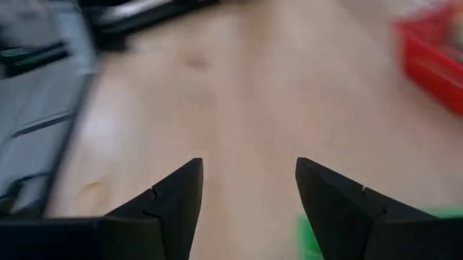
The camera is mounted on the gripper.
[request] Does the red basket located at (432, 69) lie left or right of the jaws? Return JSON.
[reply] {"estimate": "right"}
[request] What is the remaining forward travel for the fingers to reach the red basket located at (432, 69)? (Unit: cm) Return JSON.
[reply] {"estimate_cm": 14.0}
